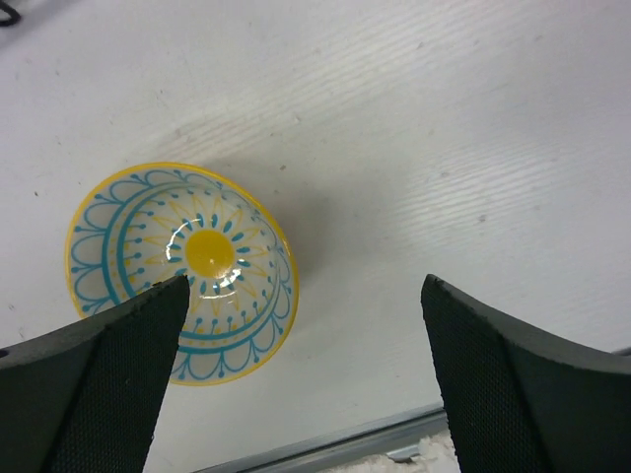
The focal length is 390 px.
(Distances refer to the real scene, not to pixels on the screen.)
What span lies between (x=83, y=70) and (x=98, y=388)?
20.9 cm

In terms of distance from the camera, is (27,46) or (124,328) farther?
(27,46)

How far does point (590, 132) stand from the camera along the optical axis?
0.719 ft

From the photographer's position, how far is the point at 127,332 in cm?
10.8

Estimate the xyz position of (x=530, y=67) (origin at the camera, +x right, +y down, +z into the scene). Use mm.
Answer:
(117, -96, 213)

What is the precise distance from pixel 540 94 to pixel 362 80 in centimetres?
10.1

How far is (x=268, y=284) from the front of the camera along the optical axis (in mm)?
229

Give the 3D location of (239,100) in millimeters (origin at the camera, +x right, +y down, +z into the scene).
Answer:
(-49, -82, 225)

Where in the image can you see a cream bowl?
(182,271)

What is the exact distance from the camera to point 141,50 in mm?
221

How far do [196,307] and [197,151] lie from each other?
0.317 ft

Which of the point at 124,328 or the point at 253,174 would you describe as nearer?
the point at 124,328

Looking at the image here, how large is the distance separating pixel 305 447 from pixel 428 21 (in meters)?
0.295

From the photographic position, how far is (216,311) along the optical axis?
9.33 inches

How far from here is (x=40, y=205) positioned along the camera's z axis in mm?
249

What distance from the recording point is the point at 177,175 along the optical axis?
0.200 metres

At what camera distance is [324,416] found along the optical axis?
0.277 meters

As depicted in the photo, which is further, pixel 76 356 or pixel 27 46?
pixel 27 46
